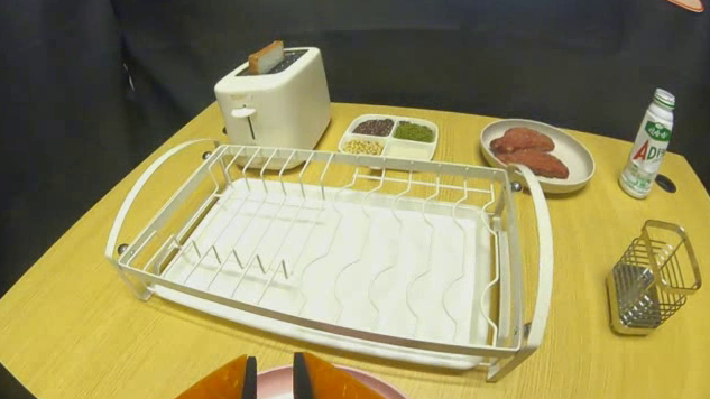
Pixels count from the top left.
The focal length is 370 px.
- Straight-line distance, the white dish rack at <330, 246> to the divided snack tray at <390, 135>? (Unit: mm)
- 288 millimeters
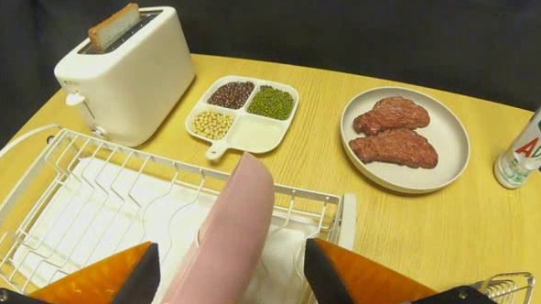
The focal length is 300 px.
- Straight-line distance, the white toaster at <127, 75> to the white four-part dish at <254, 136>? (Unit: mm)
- 202 millimeters
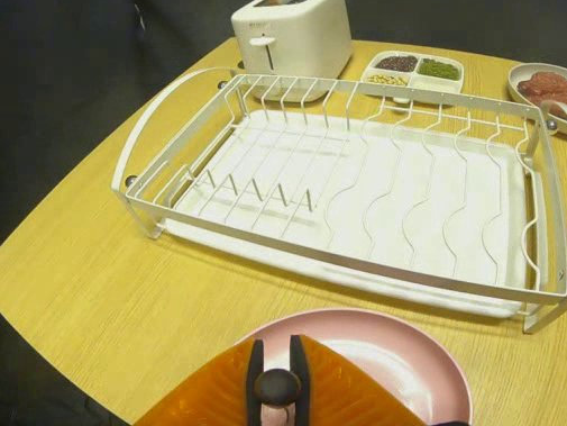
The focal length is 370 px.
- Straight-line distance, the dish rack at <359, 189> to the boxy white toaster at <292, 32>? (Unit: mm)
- 250 millimeters
